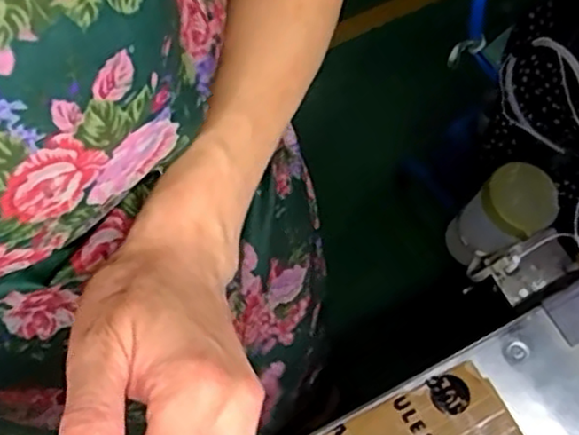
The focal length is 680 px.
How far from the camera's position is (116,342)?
0.771 feet

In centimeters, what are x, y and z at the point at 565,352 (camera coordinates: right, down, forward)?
(23.8, 11.7, 58.9)

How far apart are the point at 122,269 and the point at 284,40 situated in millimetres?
143

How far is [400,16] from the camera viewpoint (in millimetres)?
1552

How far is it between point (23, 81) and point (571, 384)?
0.525 meters

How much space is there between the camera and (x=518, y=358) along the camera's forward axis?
1.933 ft

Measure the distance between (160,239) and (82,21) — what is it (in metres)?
0.107

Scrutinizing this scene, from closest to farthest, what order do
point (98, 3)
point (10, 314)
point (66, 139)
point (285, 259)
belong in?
point (98, 3) < point (66, 139) < point (10, 314) < point (285, 259)

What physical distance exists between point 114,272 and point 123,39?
0.311 feet

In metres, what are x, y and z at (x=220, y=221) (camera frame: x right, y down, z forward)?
(-0.031, 0.002, 0.303)

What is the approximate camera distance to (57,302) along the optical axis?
336mm

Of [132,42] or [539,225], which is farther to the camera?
[539,225]

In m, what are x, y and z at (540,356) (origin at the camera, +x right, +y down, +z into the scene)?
(0.217, 0.120, 0.589)

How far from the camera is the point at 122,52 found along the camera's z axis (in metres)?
0.215

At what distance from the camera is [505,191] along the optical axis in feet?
2.157

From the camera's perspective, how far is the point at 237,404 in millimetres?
240

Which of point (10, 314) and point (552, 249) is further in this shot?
point (552, 249)

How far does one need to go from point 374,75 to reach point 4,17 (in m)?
1.441

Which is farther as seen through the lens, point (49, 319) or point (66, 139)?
point (49, 319)

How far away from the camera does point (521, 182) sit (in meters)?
0.661

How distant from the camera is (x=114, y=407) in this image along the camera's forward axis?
220 millimetres

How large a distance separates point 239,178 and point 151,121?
0.072 m

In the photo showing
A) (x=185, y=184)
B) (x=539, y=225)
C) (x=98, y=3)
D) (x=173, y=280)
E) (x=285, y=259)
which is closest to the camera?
(x=98, y=3)
